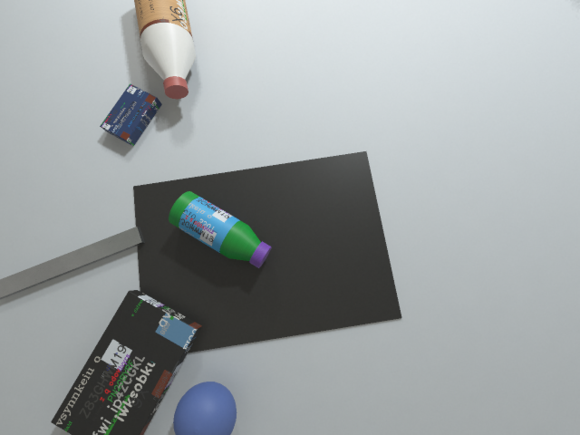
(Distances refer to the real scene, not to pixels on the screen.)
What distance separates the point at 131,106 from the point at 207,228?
about 214mm
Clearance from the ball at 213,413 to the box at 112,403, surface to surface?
about 24mm
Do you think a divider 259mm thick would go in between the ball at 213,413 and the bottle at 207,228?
no
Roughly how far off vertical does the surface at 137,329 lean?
about 90 deg
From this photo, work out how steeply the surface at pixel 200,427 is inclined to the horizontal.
about 9 deg
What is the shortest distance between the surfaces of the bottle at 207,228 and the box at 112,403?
about 90mm
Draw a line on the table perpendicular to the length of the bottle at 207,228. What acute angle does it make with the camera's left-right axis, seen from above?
about 57 deg
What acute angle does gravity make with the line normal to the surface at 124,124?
about 0 deg
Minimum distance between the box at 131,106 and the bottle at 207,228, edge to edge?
about 119mm
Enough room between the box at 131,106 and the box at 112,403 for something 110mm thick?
yes
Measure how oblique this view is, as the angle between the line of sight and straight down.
about 10 deg
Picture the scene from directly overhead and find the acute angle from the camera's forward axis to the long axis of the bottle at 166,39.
about 11 deg
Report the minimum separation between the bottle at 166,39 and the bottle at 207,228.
about 137mm
